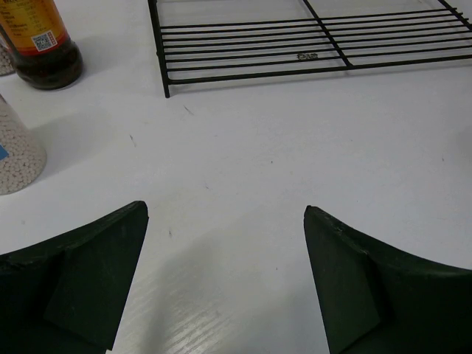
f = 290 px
- side offset the white cylinder near (22, 153): left 0.164 meters
